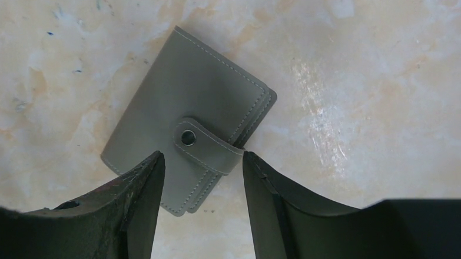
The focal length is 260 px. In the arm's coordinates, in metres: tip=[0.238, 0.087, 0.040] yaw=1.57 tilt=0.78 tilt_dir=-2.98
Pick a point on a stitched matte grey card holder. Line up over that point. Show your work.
Stitched matte grey card holder: pixel (201, 103)
Where the gripper would land: (207, 152)
Gap right in the image ≈ -0.004 m
Gap up in the image ≈ 0.029 m
Image right, in the arm's axes = (cos(yaw), sin(yaw)) = (cos(1.57), sin(1.57)) = (0.001, 1.000)
Image up, in the arm's axes = (-sin(yaw), cos(yaw)) = (-1.000, 0.001)
Move = gap right × image right + gap up × image up = -0.004 × (0.001, 1.000) + 0.029 × (-1.000, 0.001) = (-0.029, -0.004) m
Target = tip + move = (0.238, 0.087) + (-0.029, -0.004) = (0.209, 0.083) m
Length of the move = √((-0.029)² + (-0.004)²) = 0.029 m
Lined up before moving (within 0.02 m)? 0.029 ≥ 0.02, so no
